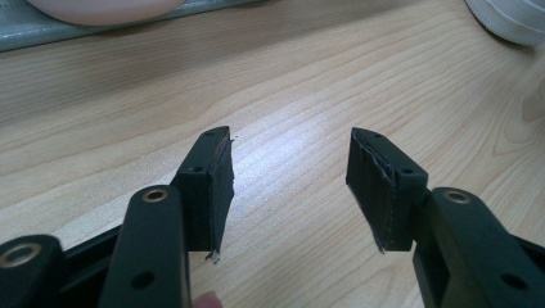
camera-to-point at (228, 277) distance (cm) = 11.9
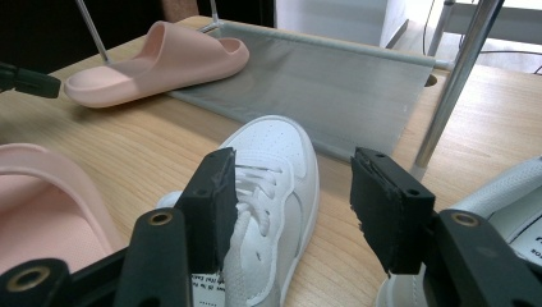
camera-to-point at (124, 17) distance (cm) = 124.5
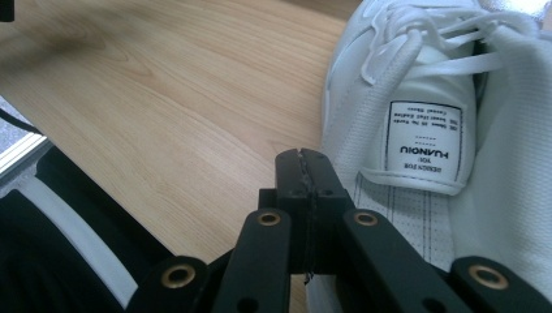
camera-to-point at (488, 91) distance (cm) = 13.8
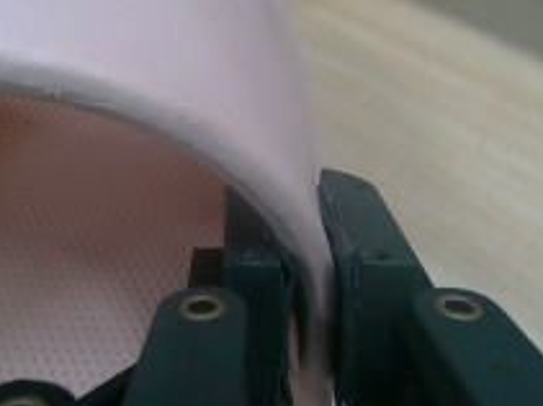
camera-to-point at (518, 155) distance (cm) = 20.0
